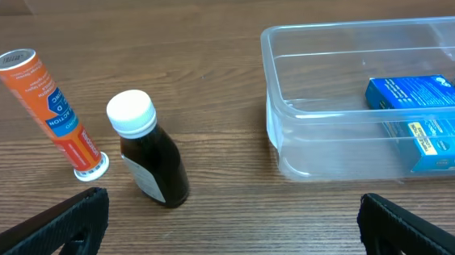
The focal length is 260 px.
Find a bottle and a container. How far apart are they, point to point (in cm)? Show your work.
Bottle: at (149, 152), depth ≈ 19.0 cm
Container: at (331, 140), depth ≈ 20.4 cm
Difference across the image ≈ 13.7 cm
Depth difference = 20.4 − 19.0 = 1.4 cm
Total distance = √(difference across the image² + depth difference²) = √(13.7² + 1.4²) = 13.8 cm
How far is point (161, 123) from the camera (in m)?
0.315
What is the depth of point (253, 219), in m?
0.227
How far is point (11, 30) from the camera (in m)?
0.528
